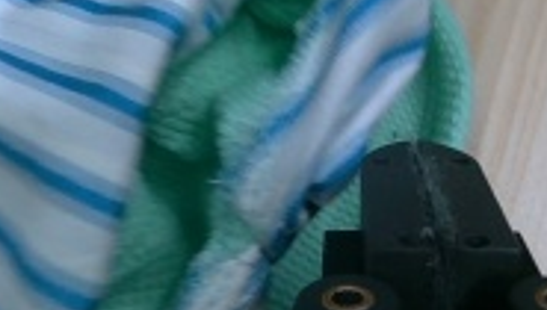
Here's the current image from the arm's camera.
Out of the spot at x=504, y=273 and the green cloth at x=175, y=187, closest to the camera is the spot at x=504, y=273.
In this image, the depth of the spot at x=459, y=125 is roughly 5.7 inches.
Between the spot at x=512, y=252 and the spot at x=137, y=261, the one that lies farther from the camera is the spot at x=137, y=261.
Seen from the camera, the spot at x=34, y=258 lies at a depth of 4.4 inches.
